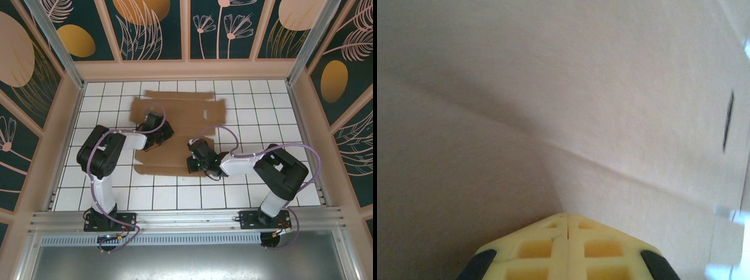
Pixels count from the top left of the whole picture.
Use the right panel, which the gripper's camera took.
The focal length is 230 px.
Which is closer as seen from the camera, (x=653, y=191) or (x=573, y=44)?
(x=573, y=44)

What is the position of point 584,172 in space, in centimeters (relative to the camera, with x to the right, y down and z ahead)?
(1.0, 1.4, 10.7)

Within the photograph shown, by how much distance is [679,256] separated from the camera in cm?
16.1

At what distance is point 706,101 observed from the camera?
19.1 cm

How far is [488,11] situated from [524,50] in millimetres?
18

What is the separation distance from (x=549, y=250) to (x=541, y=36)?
8.0 centimetres

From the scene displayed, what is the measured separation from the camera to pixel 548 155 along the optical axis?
0.095 meters

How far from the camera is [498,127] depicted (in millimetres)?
82

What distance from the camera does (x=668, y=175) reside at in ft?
0.502

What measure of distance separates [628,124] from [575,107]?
3.9 cm

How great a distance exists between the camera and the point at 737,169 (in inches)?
9.32

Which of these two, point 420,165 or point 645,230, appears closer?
point 420,165

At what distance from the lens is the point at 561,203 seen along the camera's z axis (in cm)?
9.9

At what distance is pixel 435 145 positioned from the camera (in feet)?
0.230

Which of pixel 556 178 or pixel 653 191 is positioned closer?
pixel 556 178

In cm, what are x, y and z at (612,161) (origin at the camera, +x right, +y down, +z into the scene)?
(2.6, 1.0, 11.9)
